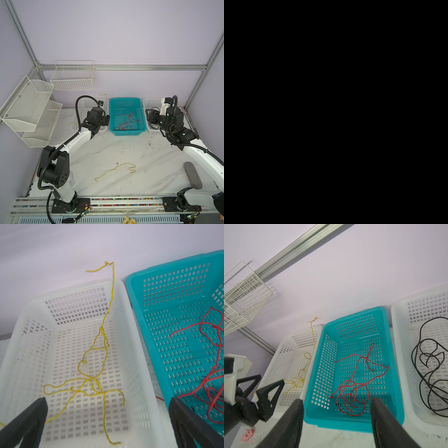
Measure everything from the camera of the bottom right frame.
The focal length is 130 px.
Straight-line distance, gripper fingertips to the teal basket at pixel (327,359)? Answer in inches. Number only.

15.7

